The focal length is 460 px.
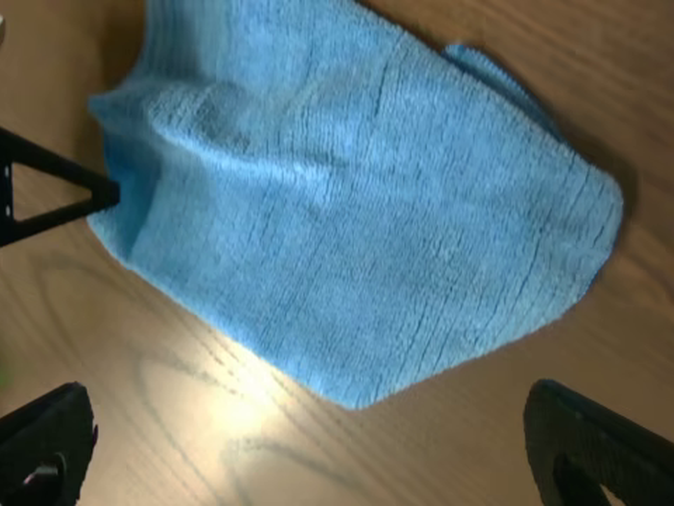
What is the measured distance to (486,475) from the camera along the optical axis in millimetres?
262

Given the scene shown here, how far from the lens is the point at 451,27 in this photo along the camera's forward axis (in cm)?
25.2

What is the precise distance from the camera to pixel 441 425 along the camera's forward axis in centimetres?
26.7

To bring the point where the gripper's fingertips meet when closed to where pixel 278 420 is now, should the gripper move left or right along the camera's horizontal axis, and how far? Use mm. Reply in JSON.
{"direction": "left", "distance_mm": 31}

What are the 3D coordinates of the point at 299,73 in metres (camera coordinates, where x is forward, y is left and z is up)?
(0.276, 0.023, 0.109)

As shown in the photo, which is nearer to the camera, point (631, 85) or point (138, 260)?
point (631, 85)

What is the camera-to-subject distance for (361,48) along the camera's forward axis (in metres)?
0.254

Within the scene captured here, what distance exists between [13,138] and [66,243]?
0.413 ft

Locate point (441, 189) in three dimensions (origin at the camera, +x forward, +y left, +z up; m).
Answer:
(0.251, -0.056, 0.035)

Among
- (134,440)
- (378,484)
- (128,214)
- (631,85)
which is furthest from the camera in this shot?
(134,440)

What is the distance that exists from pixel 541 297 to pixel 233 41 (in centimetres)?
23.6

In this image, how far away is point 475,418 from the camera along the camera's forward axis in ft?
0.859

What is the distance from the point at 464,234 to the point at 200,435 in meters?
0.222

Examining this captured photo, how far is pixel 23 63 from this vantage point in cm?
33.4

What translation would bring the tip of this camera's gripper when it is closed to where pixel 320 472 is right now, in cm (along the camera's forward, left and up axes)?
(19.4, 0.3, -10.5)

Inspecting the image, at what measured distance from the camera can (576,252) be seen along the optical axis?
0.234 m

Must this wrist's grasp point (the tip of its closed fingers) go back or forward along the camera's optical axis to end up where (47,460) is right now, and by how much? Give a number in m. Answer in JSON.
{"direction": "back", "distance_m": 0.018}

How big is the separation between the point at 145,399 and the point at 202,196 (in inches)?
6.14

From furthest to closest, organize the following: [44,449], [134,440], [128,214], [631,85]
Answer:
[134,440]
[128,214]
[631,85]
[44,449]

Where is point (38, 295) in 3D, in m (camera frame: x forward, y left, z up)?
(0.344, 0.238, -0.034)

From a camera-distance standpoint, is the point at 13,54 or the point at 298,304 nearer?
the point at 298,304

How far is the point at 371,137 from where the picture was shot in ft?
0.852

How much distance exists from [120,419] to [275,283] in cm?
17.1

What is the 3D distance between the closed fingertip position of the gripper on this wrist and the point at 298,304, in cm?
18.4

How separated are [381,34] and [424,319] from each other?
0.158 meters

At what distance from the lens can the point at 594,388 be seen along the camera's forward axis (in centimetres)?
24.5

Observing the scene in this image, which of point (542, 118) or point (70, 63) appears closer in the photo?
point (542, 118)
